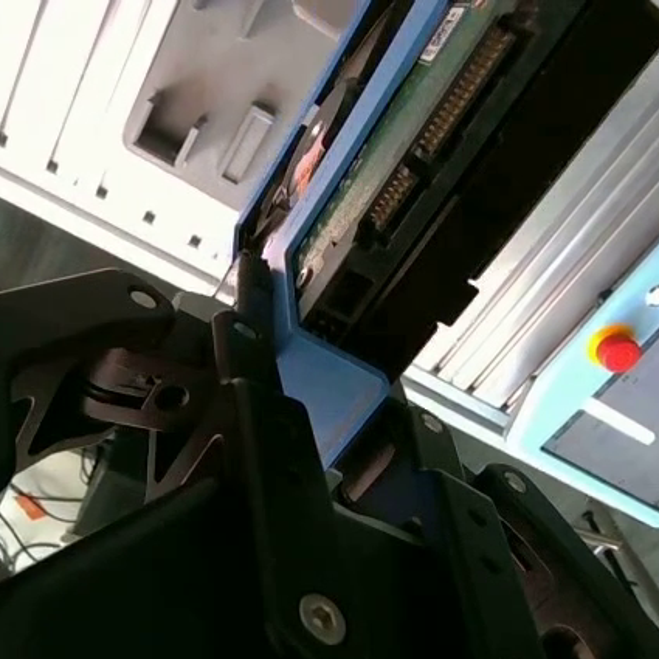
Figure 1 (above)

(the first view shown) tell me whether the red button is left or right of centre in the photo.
right
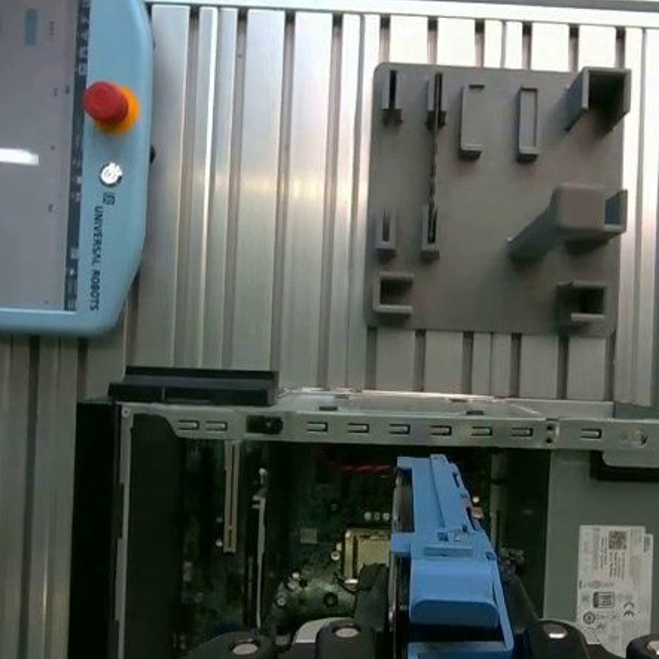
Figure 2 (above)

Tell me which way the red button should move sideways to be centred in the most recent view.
right
